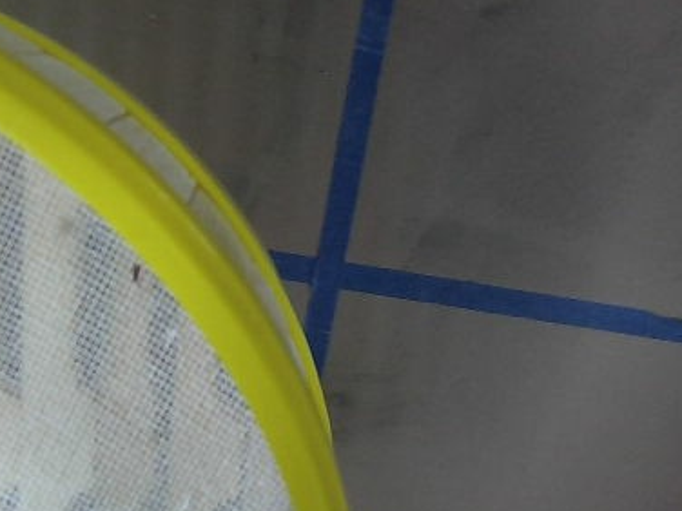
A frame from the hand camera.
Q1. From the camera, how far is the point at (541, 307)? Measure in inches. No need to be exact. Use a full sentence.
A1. From where the picture was taken, the point at (541, 307) is about 12 in away.

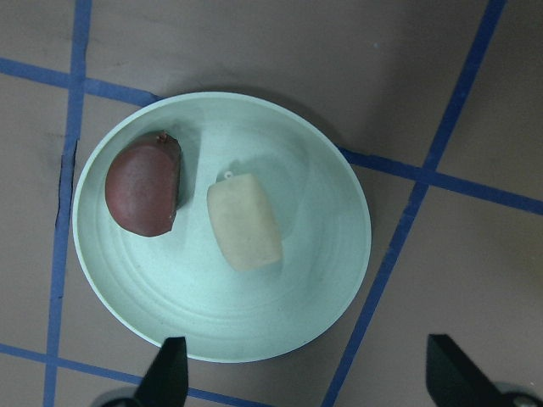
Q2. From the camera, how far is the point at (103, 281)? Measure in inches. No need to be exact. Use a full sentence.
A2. From where the picture was taken, the point at (103, 281) is about 11 in away.

